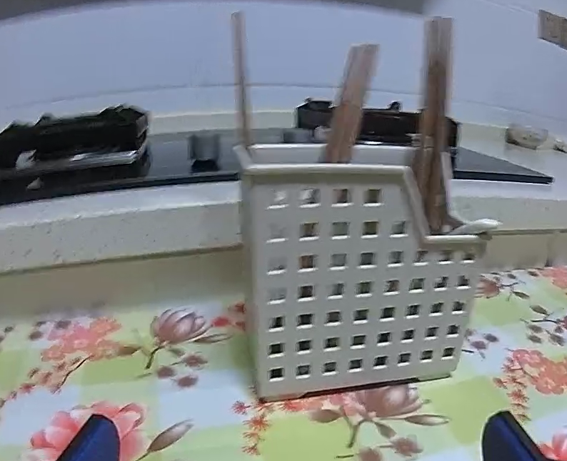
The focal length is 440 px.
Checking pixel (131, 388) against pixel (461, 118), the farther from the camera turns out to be pixel (461, 118).
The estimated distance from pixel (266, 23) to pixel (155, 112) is 300 millimetres.
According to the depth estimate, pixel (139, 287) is 369 millimetres from the camera.
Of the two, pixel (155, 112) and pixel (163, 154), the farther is pixel (155, 112).
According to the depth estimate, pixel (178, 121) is 877 millimetres from the camera.
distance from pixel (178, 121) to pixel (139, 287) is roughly 585 millimetres
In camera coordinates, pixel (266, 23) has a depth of 872 millimetres.
